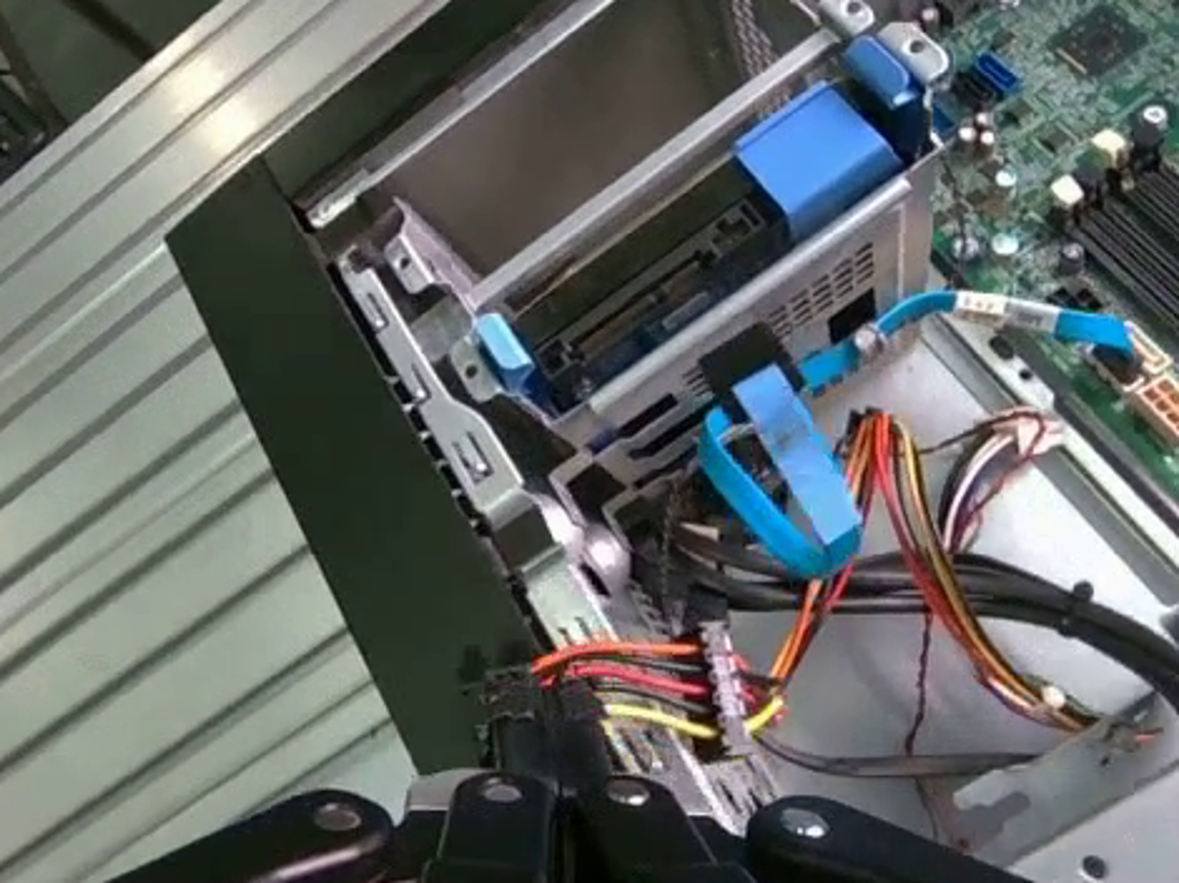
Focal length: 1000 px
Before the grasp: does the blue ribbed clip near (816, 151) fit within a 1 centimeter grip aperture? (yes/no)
No.

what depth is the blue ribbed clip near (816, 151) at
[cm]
The blue ribbed clip near (816, 151) sits about 22.5 centimeters away.

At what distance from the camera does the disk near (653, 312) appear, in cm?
The camera is 23.5 centimeters from the disk near (653, 312).

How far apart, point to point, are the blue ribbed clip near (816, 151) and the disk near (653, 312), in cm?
About 5.2 centimeters apart.

